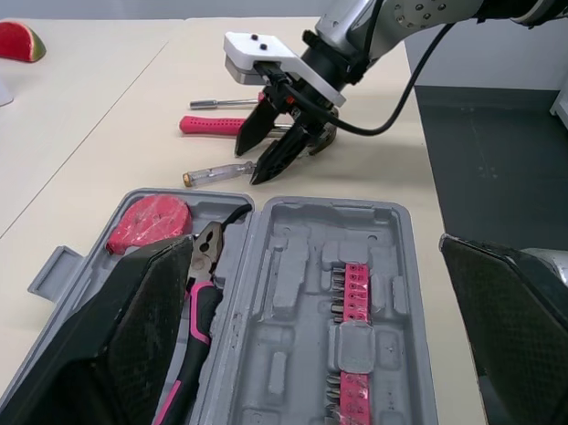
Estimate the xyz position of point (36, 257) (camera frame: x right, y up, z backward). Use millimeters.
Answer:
(-206, -38, -299)

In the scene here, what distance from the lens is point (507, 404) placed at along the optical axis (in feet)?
0.236

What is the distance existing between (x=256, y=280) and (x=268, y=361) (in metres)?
0.054

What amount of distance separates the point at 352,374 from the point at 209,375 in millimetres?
84

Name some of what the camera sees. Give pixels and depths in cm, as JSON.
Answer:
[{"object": "thin metal driver", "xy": [223, 103], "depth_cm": 43.5}]

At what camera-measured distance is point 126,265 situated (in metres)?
0.074

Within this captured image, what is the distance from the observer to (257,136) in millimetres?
361

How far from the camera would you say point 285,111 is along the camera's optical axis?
302 mm

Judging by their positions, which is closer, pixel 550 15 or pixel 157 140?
pixel 550 15

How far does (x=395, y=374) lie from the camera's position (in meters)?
0.217

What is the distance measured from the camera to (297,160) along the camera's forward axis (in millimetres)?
364

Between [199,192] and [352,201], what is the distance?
0.130 meters

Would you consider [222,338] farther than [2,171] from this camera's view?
No

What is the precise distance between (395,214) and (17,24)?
648 millimetres

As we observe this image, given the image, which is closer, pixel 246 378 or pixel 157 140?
pixel 246 378

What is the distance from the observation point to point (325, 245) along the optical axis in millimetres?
271

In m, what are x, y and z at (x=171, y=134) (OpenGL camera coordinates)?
(-0.128, 0.089, -0.410)

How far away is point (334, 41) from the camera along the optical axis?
11.26 inches
